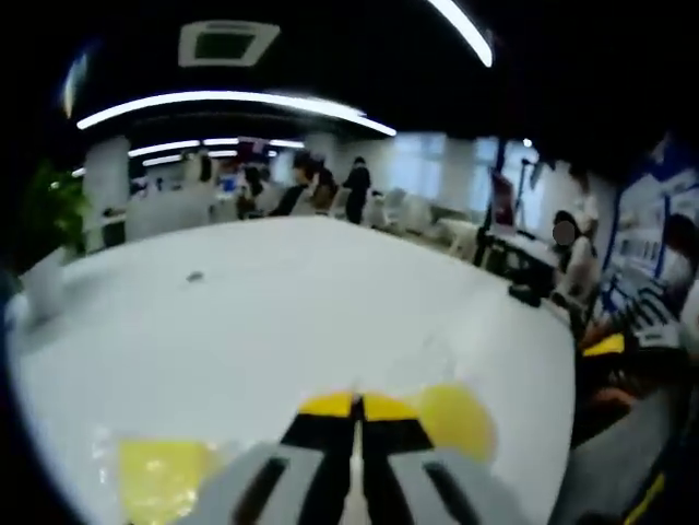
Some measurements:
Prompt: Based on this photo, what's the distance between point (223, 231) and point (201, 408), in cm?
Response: 72.5

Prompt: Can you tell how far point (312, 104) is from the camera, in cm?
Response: 324.3

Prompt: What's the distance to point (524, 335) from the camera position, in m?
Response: 0.318

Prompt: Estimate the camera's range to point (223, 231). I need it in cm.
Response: 70.3

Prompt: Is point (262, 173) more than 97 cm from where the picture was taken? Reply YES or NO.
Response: YES

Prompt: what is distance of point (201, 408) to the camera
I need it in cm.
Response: 14.4

